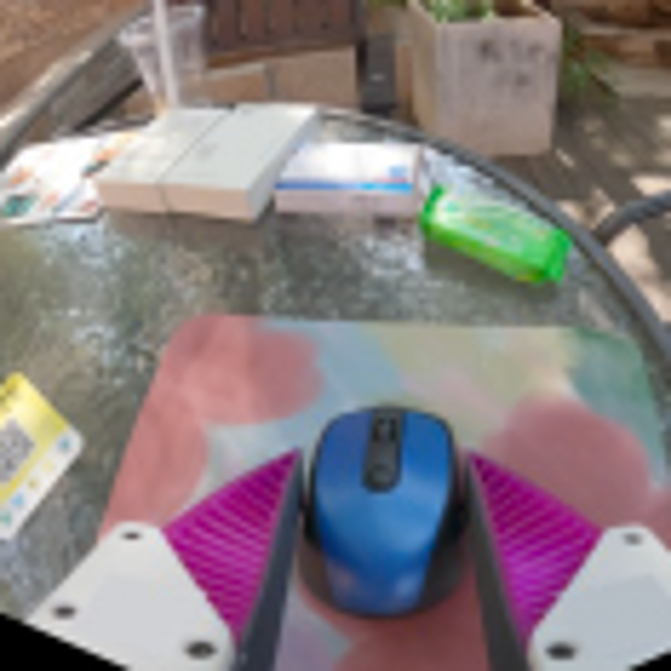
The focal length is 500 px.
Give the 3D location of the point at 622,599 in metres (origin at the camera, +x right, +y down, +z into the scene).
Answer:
(0.053, 0.054, 0.075)

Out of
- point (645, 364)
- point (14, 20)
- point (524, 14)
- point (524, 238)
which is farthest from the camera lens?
point (14, 20)

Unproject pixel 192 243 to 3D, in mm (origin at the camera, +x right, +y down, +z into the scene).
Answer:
(-99, -61, 331)

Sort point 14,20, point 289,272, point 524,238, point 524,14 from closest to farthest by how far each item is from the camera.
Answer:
point 524,238, point 289,272, point 524,14, point 14,20

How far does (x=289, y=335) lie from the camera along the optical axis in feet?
0.887

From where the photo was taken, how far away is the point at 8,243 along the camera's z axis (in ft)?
1.224

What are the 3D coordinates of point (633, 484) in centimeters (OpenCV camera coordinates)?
(13.0, 7.1, 18.9)

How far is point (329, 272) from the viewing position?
0.297 meters

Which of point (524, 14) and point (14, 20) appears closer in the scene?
point (524, 14)

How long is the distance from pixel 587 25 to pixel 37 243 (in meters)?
2.948

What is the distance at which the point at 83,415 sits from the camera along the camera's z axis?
0.830 ft

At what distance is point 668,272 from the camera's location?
119.1 centimetres

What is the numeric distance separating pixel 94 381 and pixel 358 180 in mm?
212

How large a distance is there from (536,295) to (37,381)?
0.303 meters

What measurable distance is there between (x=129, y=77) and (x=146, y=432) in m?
2.516

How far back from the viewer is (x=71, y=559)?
200 millimetres

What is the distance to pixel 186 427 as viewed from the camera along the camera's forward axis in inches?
9.52

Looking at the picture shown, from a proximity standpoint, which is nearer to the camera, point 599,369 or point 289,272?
point 599,369

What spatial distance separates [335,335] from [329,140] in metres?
0.187

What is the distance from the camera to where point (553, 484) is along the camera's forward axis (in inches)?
7.78

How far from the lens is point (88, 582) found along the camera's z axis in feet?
0.277

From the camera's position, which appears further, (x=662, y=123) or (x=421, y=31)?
(x=662, y=123)

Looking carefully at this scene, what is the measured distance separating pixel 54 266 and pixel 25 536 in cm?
21.2
